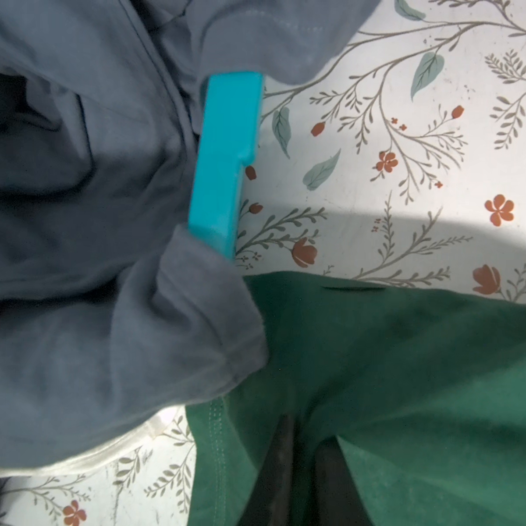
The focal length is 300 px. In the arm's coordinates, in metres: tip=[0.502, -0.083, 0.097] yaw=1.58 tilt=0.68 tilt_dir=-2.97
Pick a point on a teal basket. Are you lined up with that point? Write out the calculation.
Teal basket: at (235, 90)
Where the gripper would land if lowered straight down: (315, 387)
Error right in the picture ≈ -0.014 m
Error up in the picture ≈ 0.092 m
Picture right, in the arm's axes = (cos(yaw), sin(yaw)) = (cos(1.58), sin(1.58)) = (-0.009, 1.000)
Picture up, in the arm's axes = (-sin(yaw), cos(yaw)) = (-1.000, -0.009)
Move = error right × picture right + error up × picture up = -0.014 × (-0.009, 1.000) + 0.092 × (-1.000, -0.009) = (-0.092, -0.015) m
Goal = tip + move = (0.502, -0.083) + (-0.092, -0.015) = (0.410, -0.098) m
Length of the move = √((-0.092)² + (-0.015)²) = 0.093 m
Lined up (within 0.02 m)? 0.093 ≥ 0.02, so no
